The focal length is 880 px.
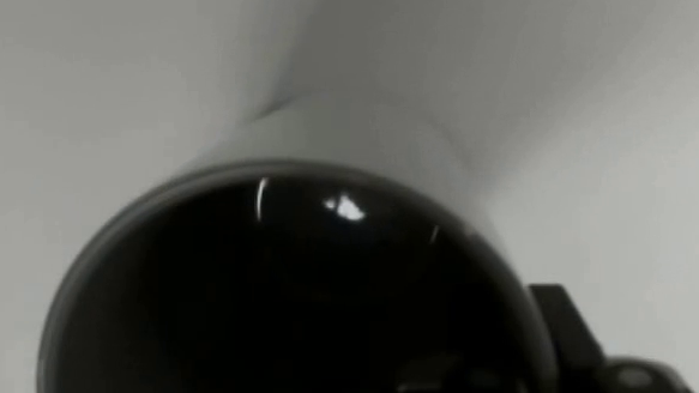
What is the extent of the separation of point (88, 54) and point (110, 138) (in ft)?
0.08

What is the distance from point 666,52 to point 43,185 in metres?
0.18

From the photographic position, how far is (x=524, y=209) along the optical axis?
0.26 m

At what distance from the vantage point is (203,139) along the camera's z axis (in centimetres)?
25.8

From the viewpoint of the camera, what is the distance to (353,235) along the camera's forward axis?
0.26 meters

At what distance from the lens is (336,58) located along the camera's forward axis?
0.830 ft

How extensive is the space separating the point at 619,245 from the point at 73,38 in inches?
6.73

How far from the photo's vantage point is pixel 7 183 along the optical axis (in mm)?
261

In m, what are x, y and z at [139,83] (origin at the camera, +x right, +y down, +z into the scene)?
(-0.060, -0.032, 0.255)

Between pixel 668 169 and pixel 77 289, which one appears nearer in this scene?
pixel 77 289

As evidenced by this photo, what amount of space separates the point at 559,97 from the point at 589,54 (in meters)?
0.01

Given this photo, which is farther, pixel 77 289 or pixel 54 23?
pixel 54 23

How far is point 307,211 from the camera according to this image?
0.25 m

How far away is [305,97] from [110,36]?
5.7 centimetres

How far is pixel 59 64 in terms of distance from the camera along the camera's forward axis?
0.25m

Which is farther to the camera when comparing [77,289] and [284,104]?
[284,104]

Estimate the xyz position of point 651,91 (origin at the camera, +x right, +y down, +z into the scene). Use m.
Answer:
(0.087, -0.030, 0.255)

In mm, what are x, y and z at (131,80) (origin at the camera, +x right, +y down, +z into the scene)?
(-62, -33, 254)

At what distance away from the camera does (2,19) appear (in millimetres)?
250

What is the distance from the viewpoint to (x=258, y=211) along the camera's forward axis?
0.25 meters

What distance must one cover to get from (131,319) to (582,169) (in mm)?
143
